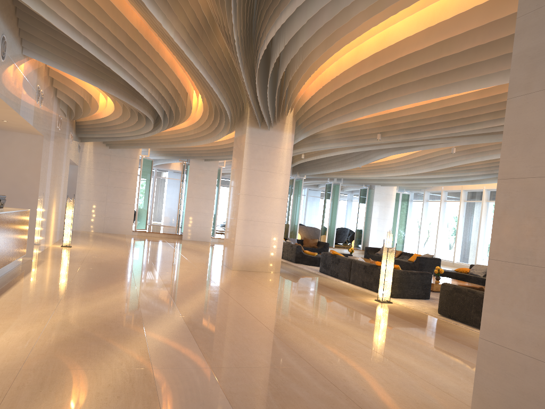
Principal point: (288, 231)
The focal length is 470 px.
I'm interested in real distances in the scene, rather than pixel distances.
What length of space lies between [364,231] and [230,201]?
42.8ft

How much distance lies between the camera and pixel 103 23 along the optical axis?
638 centimetres

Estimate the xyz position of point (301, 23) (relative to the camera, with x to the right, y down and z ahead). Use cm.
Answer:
(14, -237, 537)

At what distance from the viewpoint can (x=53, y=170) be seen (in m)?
11.9

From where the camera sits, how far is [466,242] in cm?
2098

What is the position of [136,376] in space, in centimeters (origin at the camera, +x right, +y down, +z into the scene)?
(-123, 117, 382)

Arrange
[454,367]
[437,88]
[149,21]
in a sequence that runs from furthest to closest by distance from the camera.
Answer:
[437,88] > [149,21] > [454,367]

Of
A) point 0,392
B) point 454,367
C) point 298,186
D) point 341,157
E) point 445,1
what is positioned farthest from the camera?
point 298,186

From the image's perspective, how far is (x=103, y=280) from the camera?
26.8 ft

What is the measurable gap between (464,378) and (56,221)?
12340mm

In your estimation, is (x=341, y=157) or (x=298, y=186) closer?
(x=341, y=157)

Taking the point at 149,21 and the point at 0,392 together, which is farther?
the point at 149,21

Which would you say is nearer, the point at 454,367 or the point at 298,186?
the point at 454,367

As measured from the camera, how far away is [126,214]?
65.6 feet

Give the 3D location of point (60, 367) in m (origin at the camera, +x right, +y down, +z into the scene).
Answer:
(-1.85, 1.11, 3.84)

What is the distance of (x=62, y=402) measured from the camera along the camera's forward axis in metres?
3.20

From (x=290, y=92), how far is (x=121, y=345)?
6.48 m

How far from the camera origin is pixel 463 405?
3962 millimetres

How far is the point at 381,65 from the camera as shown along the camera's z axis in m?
7.10

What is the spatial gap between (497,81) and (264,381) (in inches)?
201

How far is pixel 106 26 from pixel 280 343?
4877 millimetres

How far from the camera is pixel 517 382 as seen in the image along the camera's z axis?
334cm

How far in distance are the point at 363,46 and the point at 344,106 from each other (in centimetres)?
228
